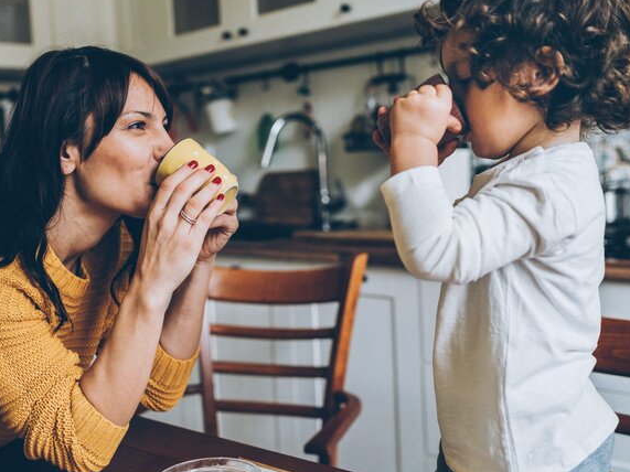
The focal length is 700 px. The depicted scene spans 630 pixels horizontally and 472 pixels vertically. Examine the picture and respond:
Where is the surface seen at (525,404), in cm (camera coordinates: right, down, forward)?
(23, 18, 77)

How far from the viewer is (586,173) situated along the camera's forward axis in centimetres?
77

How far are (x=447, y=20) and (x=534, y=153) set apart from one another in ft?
0.70

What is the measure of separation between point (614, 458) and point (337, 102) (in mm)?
1615

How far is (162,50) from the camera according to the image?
293 cm

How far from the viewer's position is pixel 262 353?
7.38 feet

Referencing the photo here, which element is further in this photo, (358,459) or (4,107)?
(4,107)

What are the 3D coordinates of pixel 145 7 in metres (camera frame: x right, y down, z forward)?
(-0.73, -0.99, 3.03)

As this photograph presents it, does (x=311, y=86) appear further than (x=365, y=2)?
Yes

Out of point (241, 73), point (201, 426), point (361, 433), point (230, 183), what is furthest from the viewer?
point (241, 73)

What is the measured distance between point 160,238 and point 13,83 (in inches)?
111

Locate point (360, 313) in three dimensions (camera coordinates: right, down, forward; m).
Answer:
(0.13, 0.23, 2.04)

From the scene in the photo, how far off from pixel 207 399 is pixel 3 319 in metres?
0.65

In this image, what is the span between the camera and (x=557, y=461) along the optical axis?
0.78m

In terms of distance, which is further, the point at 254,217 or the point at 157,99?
the point at 254,217

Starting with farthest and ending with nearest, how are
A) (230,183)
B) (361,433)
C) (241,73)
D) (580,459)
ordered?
(241,73) → (361,433) → (230,183) → (580,459)

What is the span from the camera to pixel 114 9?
319cm

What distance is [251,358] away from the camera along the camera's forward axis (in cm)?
228

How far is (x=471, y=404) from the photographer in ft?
2.64

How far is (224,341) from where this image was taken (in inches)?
94.9

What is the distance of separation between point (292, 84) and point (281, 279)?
5.02 ft

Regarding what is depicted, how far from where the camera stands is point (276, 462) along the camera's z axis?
2.63ft

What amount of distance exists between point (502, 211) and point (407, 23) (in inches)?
69.6
